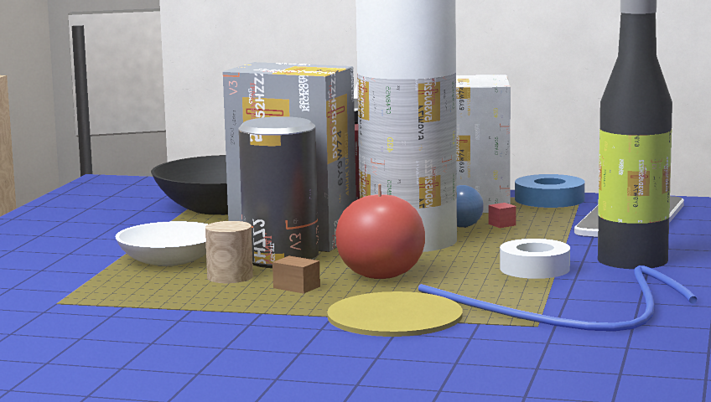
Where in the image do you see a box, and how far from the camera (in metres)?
(484, 136), 1.485 metres

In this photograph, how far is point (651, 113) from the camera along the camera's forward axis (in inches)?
50.01

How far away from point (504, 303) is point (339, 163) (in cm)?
24.1

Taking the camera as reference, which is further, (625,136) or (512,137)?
(512,137)

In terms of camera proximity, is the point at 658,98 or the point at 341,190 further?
the point at 341,190

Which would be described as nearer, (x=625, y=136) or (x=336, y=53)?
(x=625, y=136)

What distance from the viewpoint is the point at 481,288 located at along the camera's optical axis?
1.249 metres

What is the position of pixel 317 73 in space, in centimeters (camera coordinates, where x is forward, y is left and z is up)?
(134.7, 3.3, 11.2)

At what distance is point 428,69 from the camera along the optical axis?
133.0 cm

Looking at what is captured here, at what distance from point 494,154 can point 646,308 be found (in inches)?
14.01

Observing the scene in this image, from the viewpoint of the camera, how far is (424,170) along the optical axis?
134.8cm

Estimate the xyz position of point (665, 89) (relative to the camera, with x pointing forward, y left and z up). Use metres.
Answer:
(1.281, -0.258, 0.093)

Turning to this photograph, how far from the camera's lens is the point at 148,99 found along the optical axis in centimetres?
360.8

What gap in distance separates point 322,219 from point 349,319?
0.715 feet

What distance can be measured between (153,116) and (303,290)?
95.66 inches

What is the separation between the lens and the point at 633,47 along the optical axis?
4.175 ft

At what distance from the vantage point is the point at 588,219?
1438 millimetres

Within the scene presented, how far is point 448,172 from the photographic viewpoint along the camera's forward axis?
1364 mm
